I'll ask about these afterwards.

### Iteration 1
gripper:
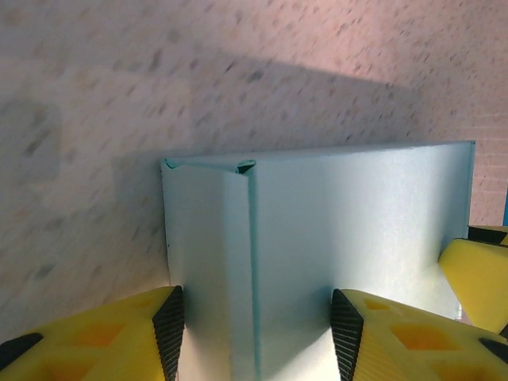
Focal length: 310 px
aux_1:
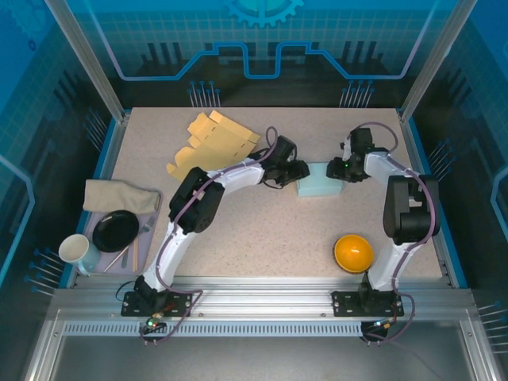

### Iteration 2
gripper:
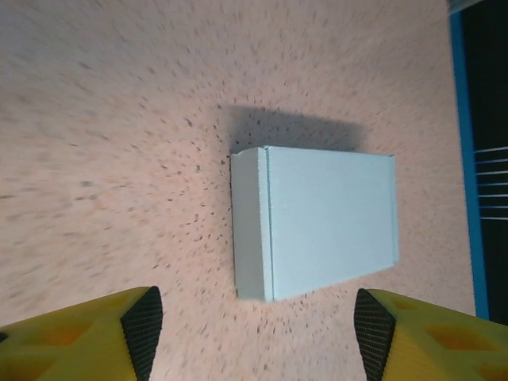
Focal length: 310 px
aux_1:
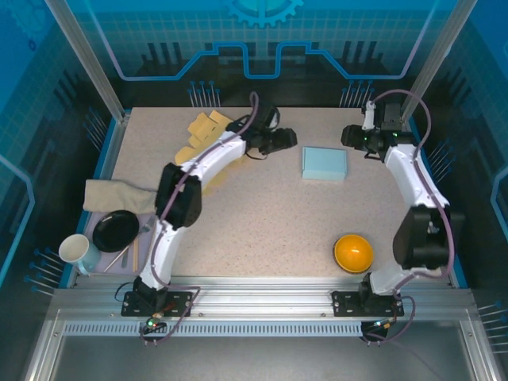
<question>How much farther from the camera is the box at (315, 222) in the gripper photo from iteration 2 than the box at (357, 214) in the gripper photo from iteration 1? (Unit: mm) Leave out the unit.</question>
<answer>122</answer>
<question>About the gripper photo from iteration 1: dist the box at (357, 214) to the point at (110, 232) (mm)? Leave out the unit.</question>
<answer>77</answer>
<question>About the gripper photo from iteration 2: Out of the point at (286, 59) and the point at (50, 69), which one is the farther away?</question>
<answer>point at (286, 59)</answer>
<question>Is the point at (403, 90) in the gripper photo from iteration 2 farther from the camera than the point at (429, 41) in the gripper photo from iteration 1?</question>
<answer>Yes</answer>
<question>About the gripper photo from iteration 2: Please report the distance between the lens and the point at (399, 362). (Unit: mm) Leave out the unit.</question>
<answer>67</answer>
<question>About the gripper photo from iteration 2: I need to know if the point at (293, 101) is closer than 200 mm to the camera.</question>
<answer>No</answer>
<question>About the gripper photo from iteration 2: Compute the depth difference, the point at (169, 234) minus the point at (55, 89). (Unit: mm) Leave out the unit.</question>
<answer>34</answer>
